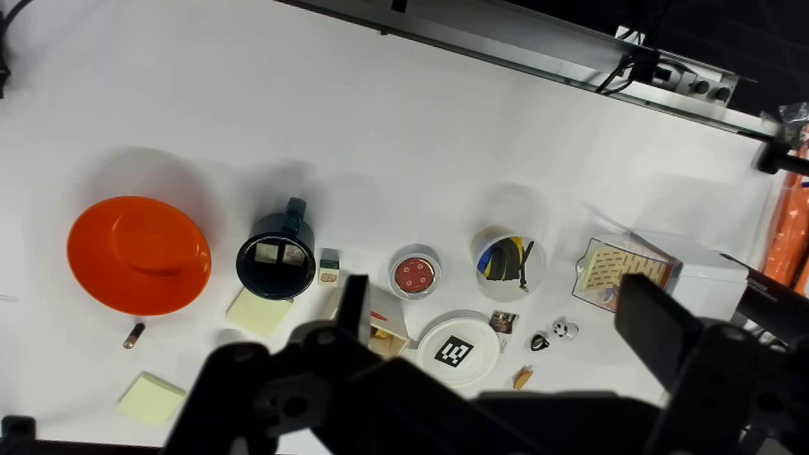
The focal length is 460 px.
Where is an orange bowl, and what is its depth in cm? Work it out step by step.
Location: (139, 253)
Edges: (138, 196), (138, 315)
Size in pixels = 315 - 196 = 119 px
True size ≈ 16.5 cm
Depth = focal length * true size / size in pixels = 460 * 16.5 / 119 = 63.8 cm
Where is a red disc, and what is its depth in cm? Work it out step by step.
Location: (414, 270)
Edges: (395, 275), (433, 275)
Size in pixels = 433 - 395 = 38 px
True size ≈ 6.3 cm
Depth = focal length * true size / size in pixels = 460 * 6.3 / 38 = 76.3 cm
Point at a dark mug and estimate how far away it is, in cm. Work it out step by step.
Location: (276, 256)
Edges: (272, 213), (277, 300)
Size in pixels = sqrt((277 - 272)^2 + (300 - 213)^2) = 87 px
True size ≈ 12.4 cm
Depth = focal length * true size / size in pixels = 460 * 12.4 / 87 = 65.6 cm
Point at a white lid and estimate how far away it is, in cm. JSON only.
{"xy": [459, 346], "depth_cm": 83.3}
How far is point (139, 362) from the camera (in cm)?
75.6
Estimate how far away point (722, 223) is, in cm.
81.7
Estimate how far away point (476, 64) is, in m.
0.66
